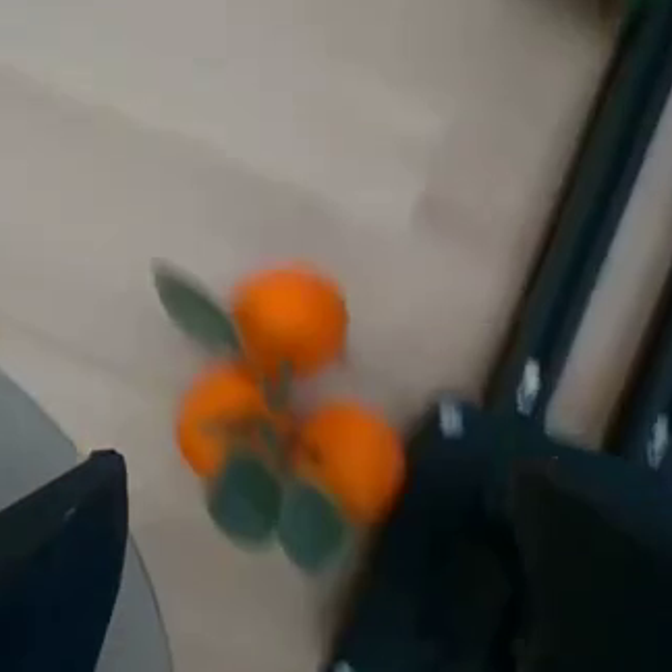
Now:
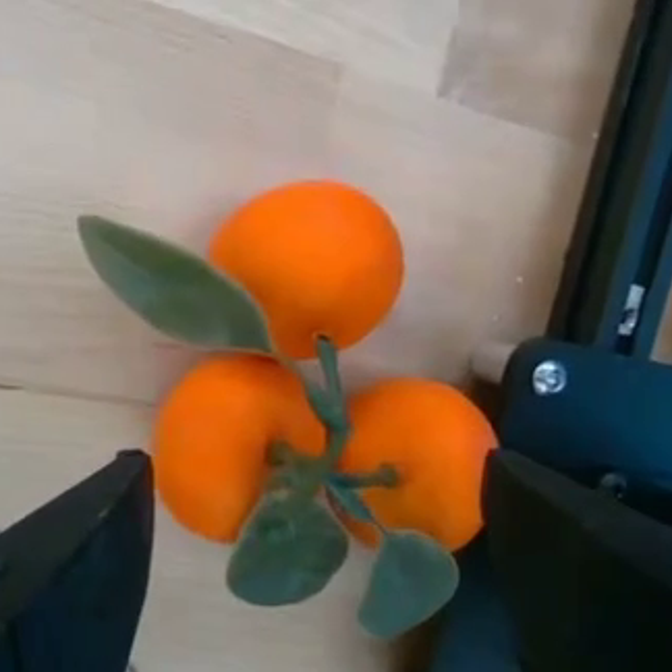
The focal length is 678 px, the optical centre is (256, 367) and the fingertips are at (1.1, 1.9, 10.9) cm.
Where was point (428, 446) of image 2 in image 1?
[342, 442]
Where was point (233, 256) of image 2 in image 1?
[244, 302]
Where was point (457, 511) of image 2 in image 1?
[357, 491]
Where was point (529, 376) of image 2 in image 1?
[437, 415]
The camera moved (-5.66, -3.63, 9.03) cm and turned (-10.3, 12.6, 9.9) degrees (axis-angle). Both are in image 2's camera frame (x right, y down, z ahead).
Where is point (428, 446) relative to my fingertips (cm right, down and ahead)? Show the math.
In image 1: (342, 442)
Lens distortion: small
Without the rotation = (342, 442) rotated by (10.3, -12.6, -9.9) degrees = (194, 317)
Parallax in x = 194 - 428 = -234 px
Pixels from centre = 194 - 256 = -62 px
Depth = (focal length * move right - pixels from centre * move ahead) / parallax = (678 * (-5.66) - (-62) * 9.03) / (-234) = (-3837.48 - (-559.86)) / (-234) = -3277.62 / (-234) = 14.0 cm
Right of the camera = (x - centre x) * depth / focal length = (428 - 256) * 14.0 / 678 = 3.6 cm
Down from the camera = (y - centre y) * depth / focal length = (446 - 367) * 14.0 / 678 = 1.6 cm
Offset = (right, down, depth) - fingertips = (3.6, 1.6, 14.0) - (1.1, 1.9, 10.9) = (2.5, -0.3, 3.1) cm
Between the fingers? no
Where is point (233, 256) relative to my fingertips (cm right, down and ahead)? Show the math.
In image 1: (244, 302)
Lens distortion: small
Without the rotation = (244, 302) rotated by (10.3, -12.6, -9.9) degrees = (66, 188)
Parallax in x = 66 - 233 = -167 px
Pixels from centre = 66 - 256 = -190 px
Depth = (focal length * move right - pixels from centre * move ahead) / parallax = (678 * (-5.66) - (-190) * 9.03) / (-167) = (-3837.48 - (-1715.7)) / (-167) = -2121.78 / (-167) = 12.7 cm
Right of the camera = (x - centre x) * depth / focal length = (233 - 256) * 12.7 / 678 = -0.4 cm
Down from the camera = (y - centre y) * depth / focal length = (256 - 367) * 12.7 / 678 = -2.1 cm
Offset = (right, down, depth) - fingertips = (-0.4, -2.1, 12.7) - (1.1, 1.9, 10.9) = (-1.5, -4.0, 1.8) cm
Between the fingers? no
